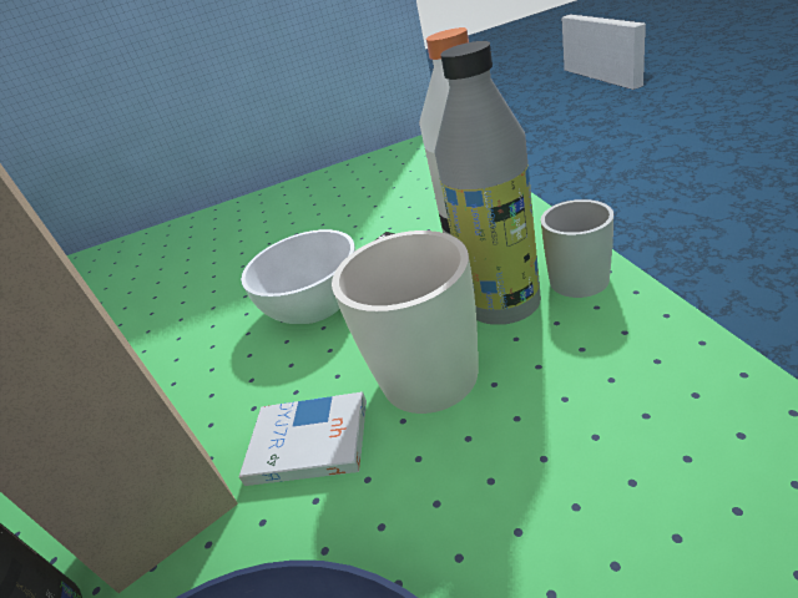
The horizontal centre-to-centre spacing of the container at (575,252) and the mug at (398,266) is 15.0 centimetres.
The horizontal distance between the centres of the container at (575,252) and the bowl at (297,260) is 23.4 centimetres.
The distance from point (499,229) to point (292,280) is 23.3 centimetres.
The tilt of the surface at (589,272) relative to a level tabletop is 87 deg.
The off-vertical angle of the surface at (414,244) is 1 deg.
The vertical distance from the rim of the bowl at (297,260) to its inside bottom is 4.6 centimetres.
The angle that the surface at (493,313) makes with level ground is 89 deg.
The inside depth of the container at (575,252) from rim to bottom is 5.4 centimetres.
